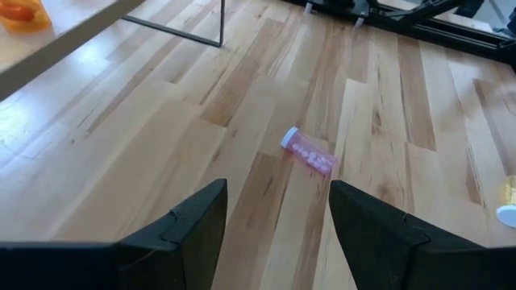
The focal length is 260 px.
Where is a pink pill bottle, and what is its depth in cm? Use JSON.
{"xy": [296, 142], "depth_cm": 29.8}
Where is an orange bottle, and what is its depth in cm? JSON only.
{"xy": [24, 16], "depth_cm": 14.5}
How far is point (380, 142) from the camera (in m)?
0.335
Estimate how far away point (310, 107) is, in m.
0.358
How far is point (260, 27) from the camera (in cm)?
46.6
